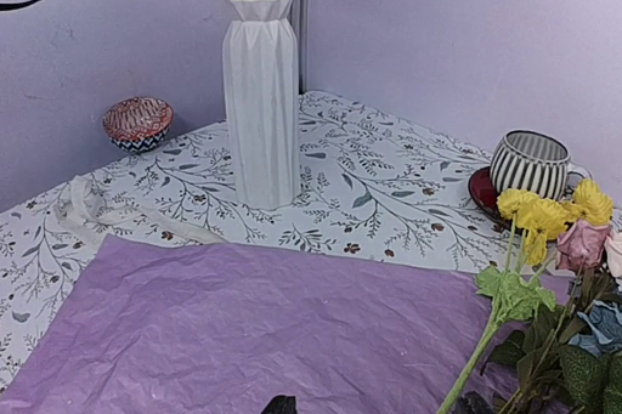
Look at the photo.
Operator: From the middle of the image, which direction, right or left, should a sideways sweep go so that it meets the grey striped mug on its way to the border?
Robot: right
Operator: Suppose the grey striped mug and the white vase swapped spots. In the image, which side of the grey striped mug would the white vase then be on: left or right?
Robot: right
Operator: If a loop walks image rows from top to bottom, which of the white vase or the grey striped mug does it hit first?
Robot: the white vase
